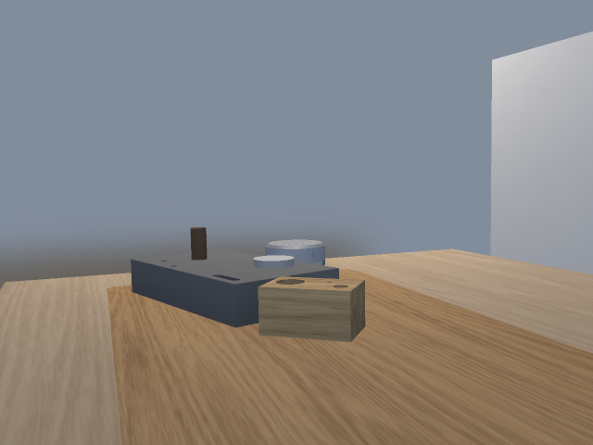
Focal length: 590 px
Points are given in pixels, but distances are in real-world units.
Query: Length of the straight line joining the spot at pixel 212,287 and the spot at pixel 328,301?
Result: Approx. 12.4 cm
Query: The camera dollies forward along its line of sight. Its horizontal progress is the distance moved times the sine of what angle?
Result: Approx. 85 degrees
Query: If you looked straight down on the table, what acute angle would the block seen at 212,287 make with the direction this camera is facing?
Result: Approx. 39 degrees
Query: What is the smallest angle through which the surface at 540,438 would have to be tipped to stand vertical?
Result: Approx. 90 degrees
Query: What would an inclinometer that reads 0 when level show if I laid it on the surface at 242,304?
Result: Approx. 90 degrees
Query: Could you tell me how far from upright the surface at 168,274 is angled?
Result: Approx. 0 degrees
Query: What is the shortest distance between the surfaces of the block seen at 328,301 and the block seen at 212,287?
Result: Approx. 0.7 cm
